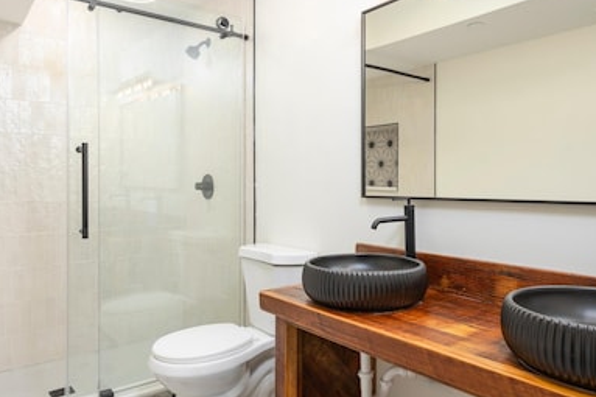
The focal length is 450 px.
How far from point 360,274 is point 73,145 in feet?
5.43

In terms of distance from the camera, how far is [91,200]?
7.38 ft

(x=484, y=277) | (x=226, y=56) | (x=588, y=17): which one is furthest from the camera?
(x=226, y=56)

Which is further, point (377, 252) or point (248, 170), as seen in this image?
point (248, 170)

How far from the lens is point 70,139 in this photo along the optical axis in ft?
7.20

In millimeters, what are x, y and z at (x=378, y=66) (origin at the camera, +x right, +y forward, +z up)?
(325, 1751, 529)

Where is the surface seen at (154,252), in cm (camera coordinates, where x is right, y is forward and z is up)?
(-75, 241, -28)

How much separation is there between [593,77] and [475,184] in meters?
0.46

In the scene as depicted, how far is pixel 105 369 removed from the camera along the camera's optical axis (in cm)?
228

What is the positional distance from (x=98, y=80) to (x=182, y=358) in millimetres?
1379

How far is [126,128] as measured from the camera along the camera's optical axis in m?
2.29

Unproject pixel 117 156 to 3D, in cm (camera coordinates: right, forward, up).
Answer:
(-90, 229, 22)

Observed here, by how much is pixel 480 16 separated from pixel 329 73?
745mm

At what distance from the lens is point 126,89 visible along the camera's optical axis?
2283 millimetres

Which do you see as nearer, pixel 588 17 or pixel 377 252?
pixel 588 17

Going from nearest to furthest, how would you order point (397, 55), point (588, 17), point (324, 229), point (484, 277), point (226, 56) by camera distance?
point (588, 17)
point (484, 277)
point (397, 55)
point (324, 229)
point (226, 56)

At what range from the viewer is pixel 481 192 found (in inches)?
57.3

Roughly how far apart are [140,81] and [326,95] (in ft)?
3.23

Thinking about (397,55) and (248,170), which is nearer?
(397,55)

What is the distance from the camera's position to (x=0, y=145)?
8.87 feet

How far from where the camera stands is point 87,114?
221 cm

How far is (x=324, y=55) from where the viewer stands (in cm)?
204

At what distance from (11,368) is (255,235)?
167 centimetres
